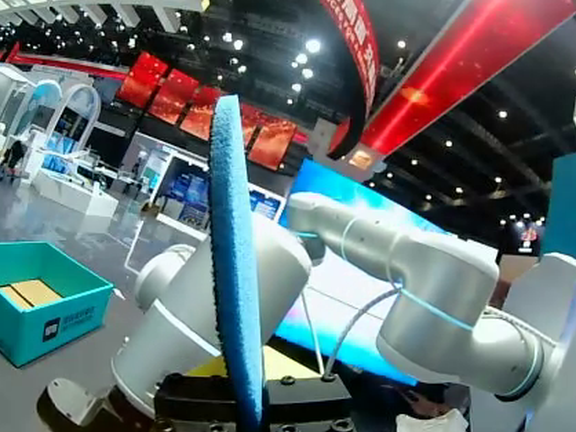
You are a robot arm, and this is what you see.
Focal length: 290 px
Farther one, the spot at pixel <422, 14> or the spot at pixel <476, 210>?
spot at pixel <476, 210>
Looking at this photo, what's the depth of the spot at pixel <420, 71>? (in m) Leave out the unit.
4.06
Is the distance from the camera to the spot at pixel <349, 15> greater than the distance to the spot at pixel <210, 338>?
Yes.
